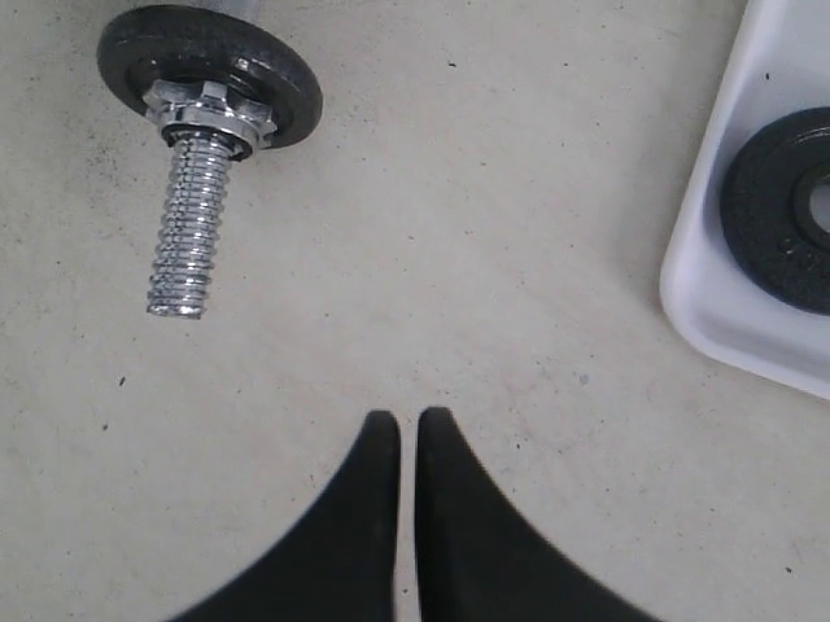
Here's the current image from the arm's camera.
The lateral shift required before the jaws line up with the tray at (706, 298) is 5 inches right.
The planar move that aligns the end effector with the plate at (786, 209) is 6 inches right and 0 inches up.
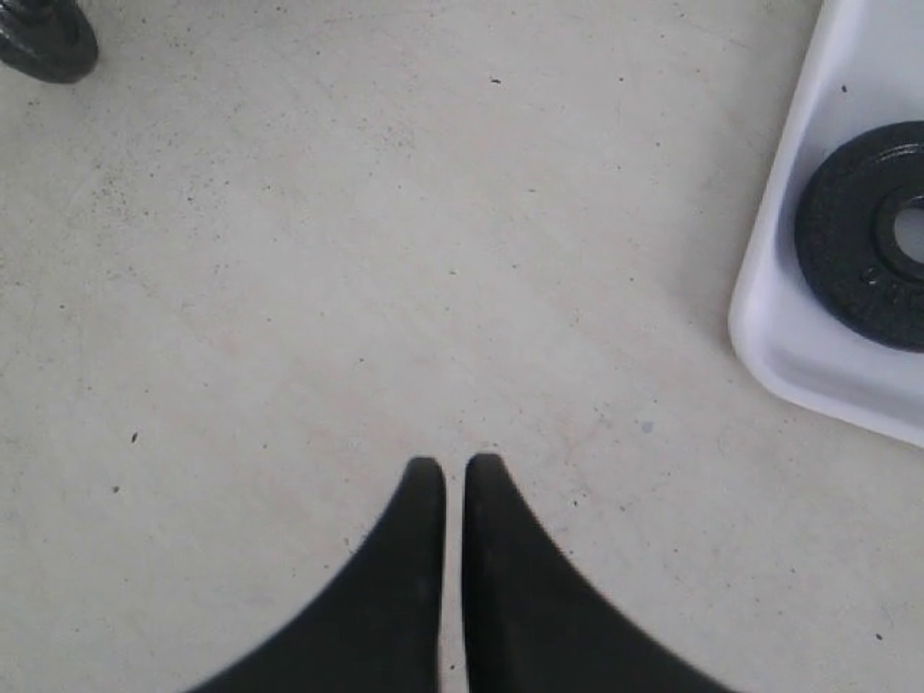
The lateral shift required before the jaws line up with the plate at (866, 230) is 6 inches right.
